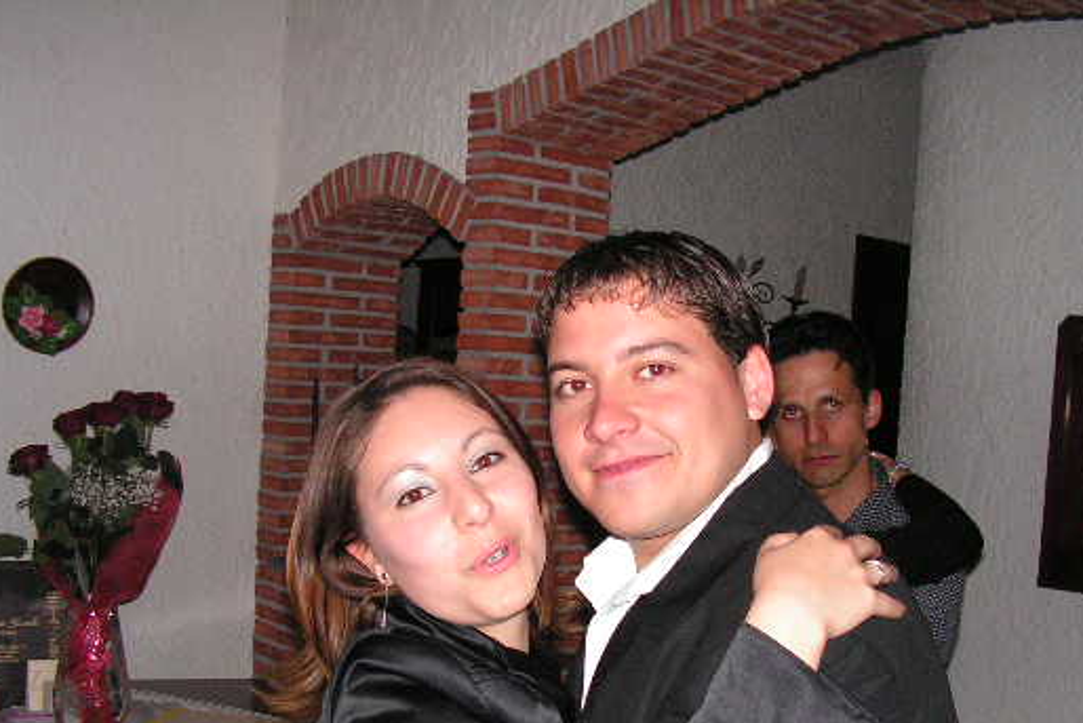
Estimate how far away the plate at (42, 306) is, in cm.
347.0
